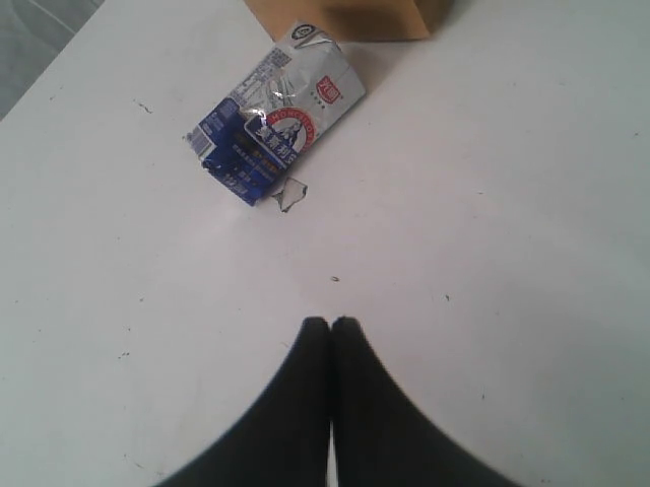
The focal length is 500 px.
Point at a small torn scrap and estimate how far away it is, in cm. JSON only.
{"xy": [295, 192], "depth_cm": 28.7}
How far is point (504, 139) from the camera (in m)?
0.231
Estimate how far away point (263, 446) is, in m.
0.068
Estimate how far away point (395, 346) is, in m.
0.208
